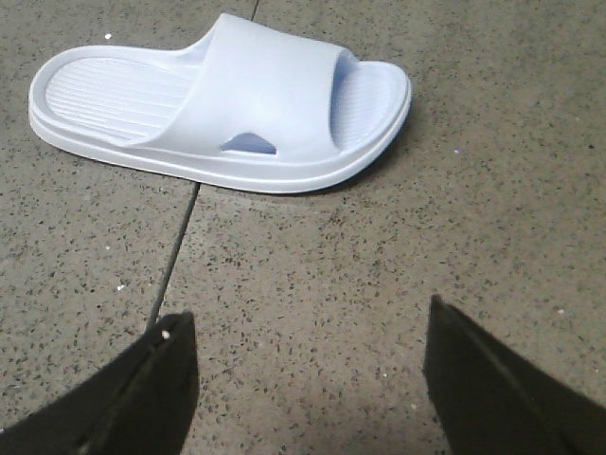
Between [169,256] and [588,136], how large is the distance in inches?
10.43

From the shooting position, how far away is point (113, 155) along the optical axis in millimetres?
281

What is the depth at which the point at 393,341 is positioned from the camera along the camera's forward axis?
0.734 feet

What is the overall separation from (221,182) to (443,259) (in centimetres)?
13.2

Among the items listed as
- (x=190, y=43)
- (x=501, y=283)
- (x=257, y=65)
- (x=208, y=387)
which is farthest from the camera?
(x=190, y=43)

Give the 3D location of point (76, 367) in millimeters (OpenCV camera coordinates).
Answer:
(-105, 71, 221)

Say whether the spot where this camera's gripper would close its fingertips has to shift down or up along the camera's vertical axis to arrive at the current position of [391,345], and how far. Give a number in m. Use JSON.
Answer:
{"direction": "down", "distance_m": 0.029}

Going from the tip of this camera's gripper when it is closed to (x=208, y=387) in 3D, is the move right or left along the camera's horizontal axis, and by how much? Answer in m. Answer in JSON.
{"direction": "left", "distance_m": 0.045}

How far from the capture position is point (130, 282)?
0.806ft

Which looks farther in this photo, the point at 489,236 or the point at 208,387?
the point at 489,236

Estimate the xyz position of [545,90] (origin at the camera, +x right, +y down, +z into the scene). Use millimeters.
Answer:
(167, -86, 320)

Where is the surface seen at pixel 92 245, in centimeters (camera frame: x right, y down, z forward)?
(-11.5, 1.6, 25.9)

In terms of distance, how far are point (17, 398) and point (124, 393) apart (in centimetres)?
17.7

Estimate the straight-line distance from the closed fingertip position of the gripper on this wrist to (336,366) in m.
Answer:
0.109

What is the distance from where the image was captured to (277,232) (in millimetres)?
261

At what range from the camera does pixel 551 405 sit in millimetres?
71

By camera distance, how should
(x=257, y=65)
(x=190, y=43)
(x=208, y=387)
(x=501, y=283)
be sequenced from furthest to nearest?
(x=190, y=43) > (x=257, y=65) > (x=501, y=283) > (x=208, y=387)

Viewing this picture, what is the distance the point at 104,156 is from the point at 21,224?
59 mm

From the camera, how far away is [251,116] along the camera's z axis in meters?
0.255

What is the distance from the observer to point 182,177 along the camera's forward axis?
28.3 cm

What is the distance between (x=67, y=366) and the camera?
222 millimetres

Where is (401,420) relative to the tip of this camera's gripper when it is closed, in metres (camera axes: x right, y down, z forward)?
(0.041, 0.057, 0.088)

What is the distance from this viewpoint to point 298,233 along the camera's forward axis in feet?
0.855

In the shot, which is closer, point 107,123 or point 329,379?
point 329,379

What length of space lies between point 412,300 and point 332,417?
2.73 inches

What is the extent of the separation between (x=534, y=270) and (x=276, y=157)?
0.148m

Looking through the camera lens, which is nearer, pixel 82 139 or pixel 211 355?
pixel 211 355
